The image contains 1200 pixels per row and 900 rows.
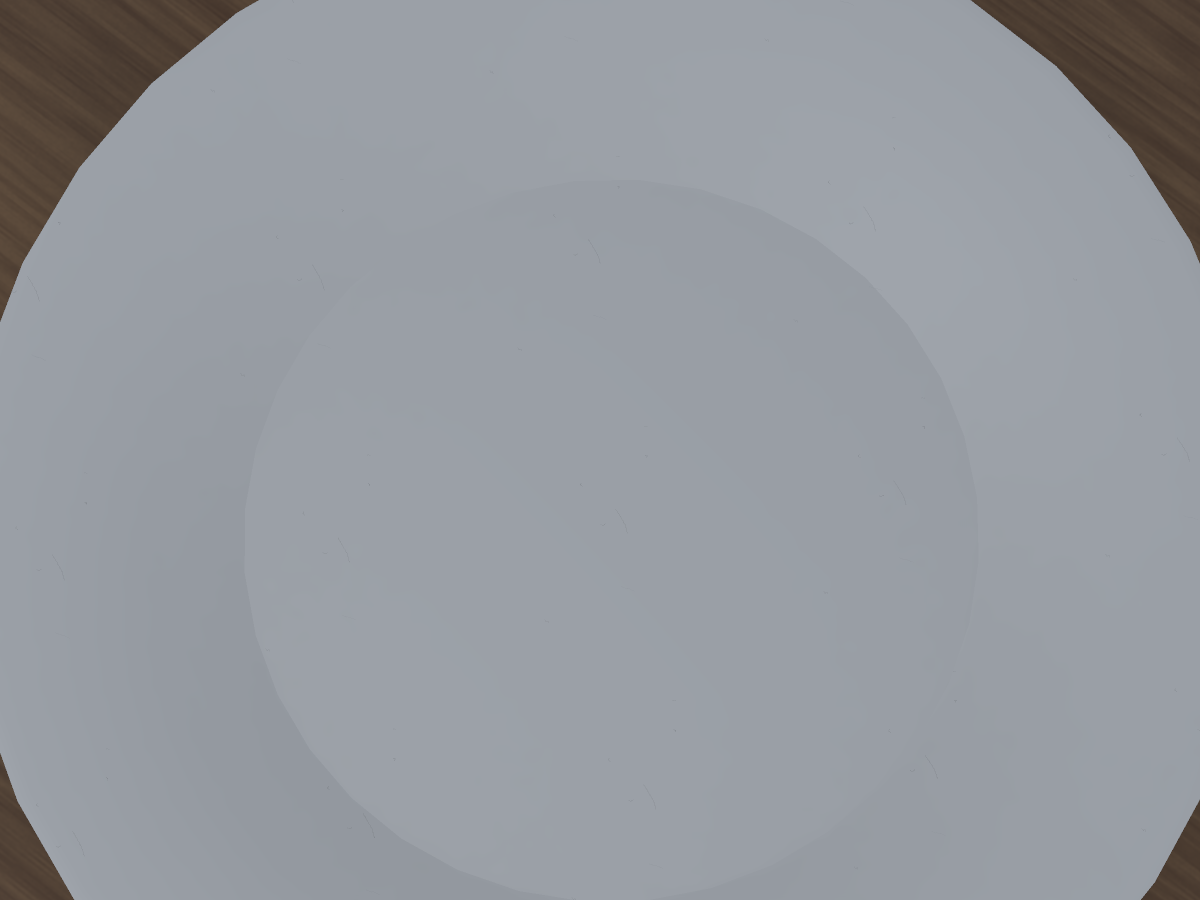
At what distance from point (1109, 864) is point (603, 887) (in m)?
0.091

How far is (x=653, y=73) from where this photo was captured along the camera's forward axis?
1019 millimetres

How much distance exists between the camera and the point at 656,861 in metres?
0.995

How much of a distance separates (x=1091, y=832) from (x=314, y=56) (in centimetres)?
20.0

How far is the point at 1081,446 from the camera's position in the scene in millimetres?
1002

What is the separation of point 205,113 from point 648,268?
8.6 centimetres

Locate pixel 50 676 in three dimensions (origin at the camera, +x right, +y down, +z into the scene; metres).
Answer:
(-0.098, 0.041, 0.993)

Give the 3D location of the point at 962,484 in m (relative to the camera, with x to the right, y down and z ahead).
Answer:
(0.066, 0.006, 1.008)

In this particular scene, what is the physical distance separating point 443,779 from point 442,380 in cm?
7.4

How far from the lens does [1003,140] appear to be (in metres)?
1.009

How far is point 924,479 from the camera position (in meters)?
1.008

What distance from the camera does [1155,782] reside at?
0.982m

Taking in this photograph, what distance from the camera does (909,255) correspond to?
3.327 feet

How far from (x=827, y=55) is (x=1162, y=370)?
0.085 metres

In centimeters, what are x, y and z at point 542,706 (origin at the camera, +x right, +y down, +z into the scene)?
(-1.0, 4.6, 100.2)

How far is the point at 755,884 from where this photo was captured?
99.3 centimetres

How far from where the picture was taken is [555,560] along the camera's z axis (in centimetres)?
100.7

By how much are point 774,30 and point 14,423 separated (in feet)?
0.513
